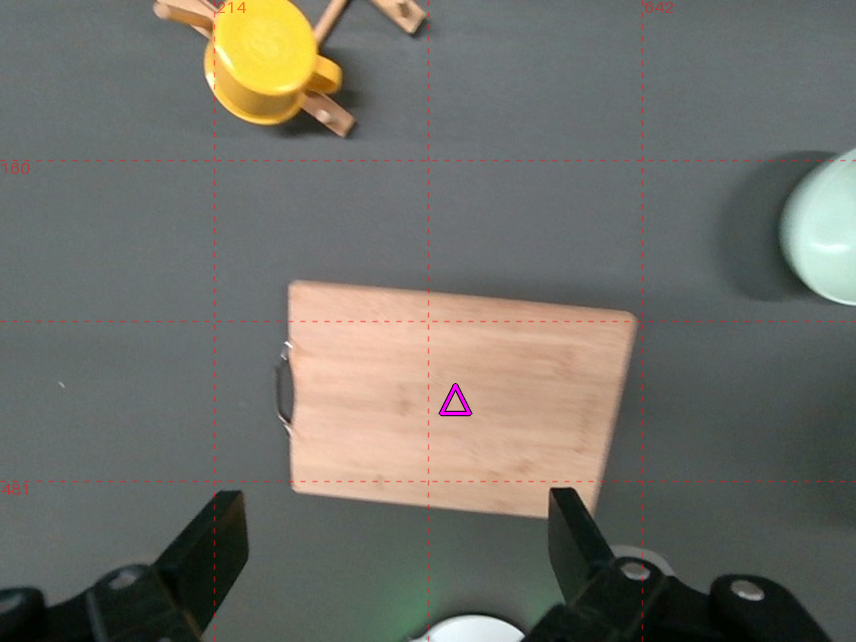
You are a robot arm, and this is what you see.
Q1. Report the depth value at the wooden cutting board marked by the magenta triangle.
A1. 0.52 m

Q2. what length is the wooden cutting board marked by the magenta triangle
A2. 0.35 m

